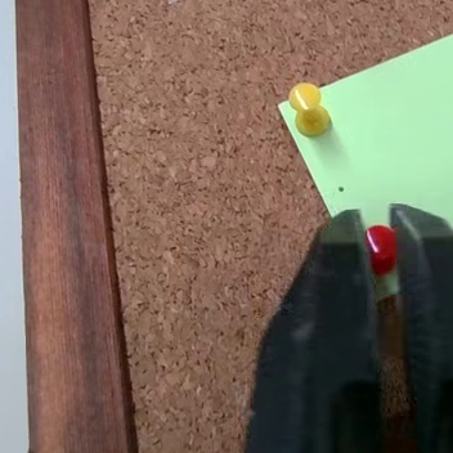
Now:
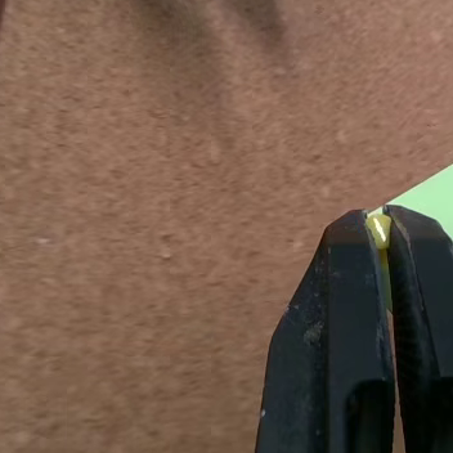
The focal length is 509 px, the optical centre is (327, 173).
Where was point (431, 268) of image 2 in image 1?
on the gripper
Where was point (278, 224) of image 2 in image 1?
out of view
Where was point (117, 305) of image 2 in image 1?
[261, 39]
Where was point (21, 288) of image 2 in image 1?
[166, 44]
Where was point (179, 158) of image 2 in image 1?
out of view
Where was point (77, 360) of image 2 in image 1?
[238, 91]
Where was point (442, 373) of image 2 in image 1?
on the gripper
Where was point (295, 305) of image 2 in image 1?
on the gripper
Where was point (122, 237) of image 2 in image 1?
out of view
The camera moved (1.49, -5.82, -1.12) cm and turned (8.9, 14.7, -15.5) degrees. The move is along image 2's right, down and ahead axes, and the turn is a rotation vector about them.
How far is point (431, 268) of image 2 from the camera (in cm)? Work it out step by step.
Match in image 1: it moves with the camera, so can't triangulate
Estimated depth: about 7.4 cm
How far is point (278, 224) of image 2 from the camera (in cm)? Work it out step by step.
Match in image 1: out of view, so can't triangulate
Estimated depth: about 16.6 cm
